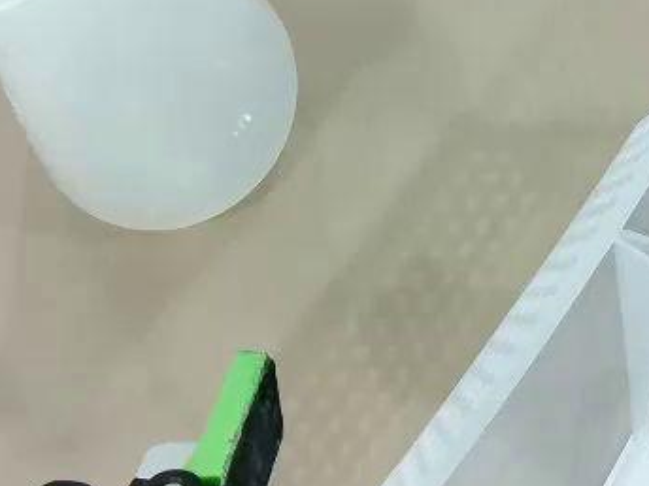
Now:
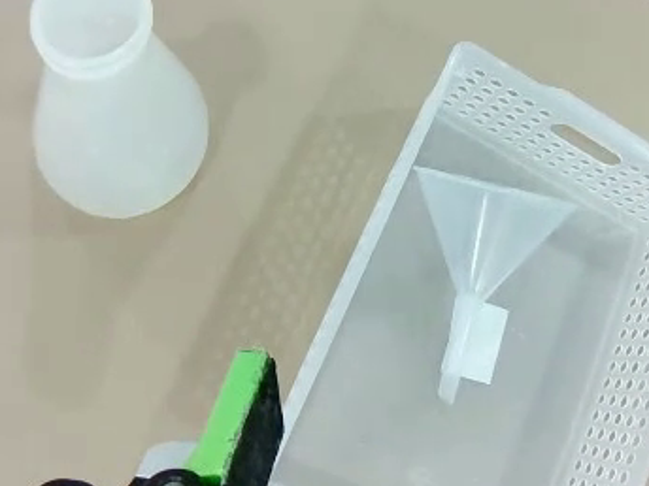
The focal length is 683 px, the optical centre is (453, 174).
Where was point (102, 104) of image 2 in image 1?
[31, 65]
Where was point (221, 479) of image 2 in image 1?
on the gripper
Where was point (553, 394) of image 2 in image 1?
out of view
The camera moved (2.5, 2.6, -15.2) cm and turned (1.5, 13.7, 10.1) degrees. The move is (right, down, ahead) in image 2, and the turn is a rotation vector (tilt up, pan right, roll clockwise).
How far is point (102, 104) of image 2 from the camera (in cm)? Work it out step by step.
In image 1: (31, 65)
Lens distortion: too large to triangulate
Depth ≈ 24.9 cm
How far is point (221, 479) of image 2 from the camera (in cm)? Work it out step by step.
In image 1: it moves with the camera, so can't triangulate
Depth ≈ 9.5 cm
